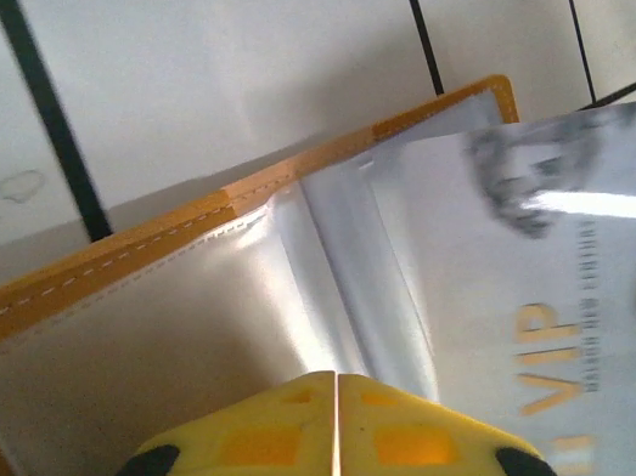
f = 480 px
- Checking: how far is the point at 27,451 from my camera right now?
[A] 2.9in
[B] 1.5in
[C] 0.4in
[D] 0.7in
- [A]
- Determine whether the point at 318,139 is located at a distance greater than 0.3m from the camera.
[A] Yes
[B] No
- [B]
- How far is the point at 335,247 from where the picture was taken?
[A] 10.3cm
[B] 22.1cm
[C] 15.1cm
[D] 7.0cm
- [A]
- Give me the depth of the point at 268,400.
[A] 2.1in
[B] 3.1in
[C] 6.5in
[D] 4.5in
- [B]
